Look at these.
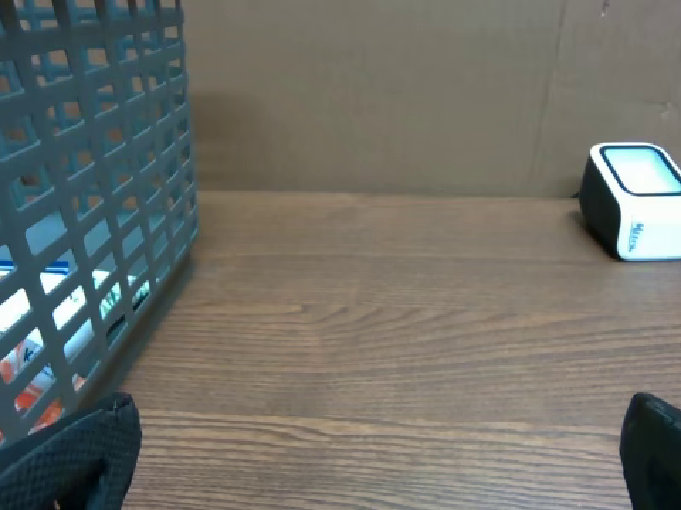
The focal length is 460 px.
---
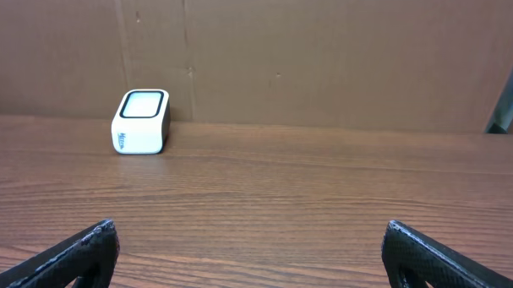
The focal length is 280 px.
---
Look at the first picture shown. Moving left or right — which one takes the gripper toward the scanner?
right

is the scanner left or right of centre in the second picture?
left

